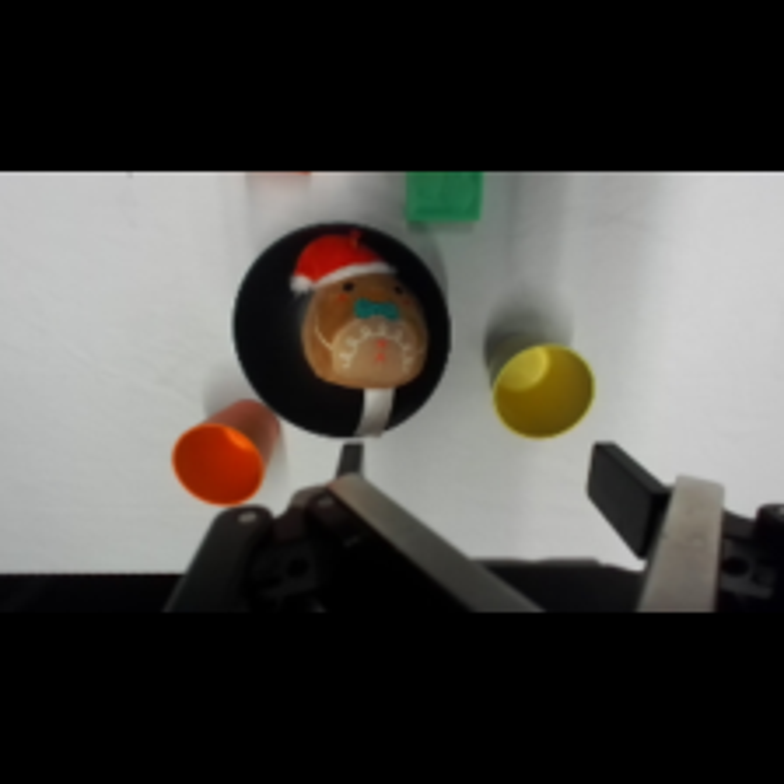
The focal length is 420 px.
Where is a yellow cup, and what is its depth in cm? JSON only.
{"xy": [544, 390], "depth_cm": 39.7}
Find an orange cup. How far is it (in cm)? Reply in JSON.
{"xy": [225, 460], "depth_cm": 41.8}
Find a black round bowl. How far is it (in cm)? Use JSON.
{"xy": [267, 316], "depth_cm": 36.3}
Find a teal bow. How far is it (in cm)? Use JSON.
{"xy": [362, 309], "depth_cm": 31.9}
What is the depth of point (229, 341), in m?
0.41
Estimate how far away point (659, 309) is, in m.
0.38
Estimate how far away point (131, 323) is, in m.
0.40
